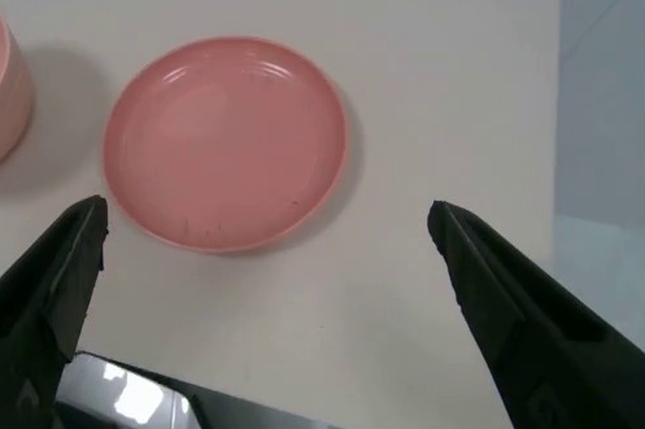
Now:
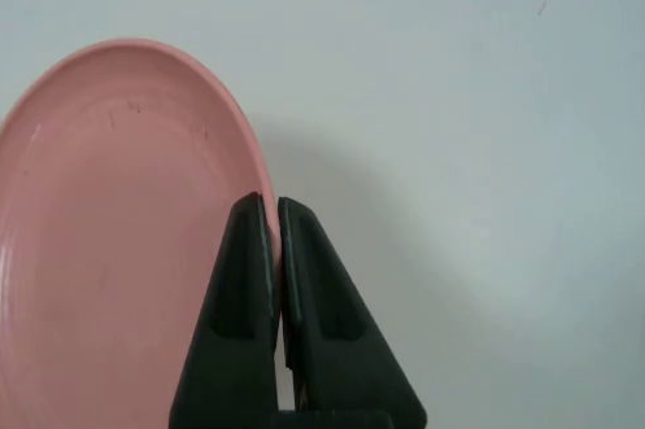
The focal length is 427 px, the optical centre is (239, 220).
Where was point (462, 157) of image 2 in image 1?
[427, 65]
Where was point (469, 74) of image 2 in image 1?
[434, 11]
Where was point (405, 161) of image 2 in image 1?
[388, 67]
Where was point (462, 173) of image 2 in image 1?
[426, 75]
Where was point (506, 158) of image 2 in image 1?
[456, 66]
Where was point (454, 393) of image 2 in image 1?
[415, 202]
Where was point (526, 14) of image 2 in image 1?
out of view
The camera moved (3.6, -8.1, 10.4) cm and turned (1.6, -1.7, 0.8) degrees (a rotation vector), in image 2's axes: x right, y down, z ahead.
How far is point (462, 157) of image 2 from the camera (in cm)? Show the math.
Same point in image 1: (427, 65)
Lens distortion: small
With the camera's turn undone = (427, 65) rotated by (-1.6, 1.7, -0.8) degrees = (438, 74)
Parallax in y = 74 - 157 = -83 px
Pixels from centre = 74 - 220 = -146 px
Depth = (focal length · move down - pixels from centre · move ahead) / parallax = (427 · (-8.1) - (-146) · 10.4) / (-83) = (-3458.7 - (-1518.4)) / (-83) = -1940.3 / (-83) = 23.4 cm
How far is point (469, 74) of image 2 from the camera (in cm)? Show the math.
Same point in image 1: (434, 11)
Lens distortion: small
With the camera's turn undone = (434, 11) rotated by (-1.6, 1.7, -0.8) degrees = (444, 20)
Parallax in y = 20 - 74 = -54 px
Pixels from centre = 20 - 220 = -200 px
Depth = (focal length · move down - pixels from centre · move ahead) / parallax = (427 · (-8.1) - (-200) · 10.4) / (-54) = (-3458.7 - (-2080)) / (-54) = -1378.7 / (-54) = 25.5 cm
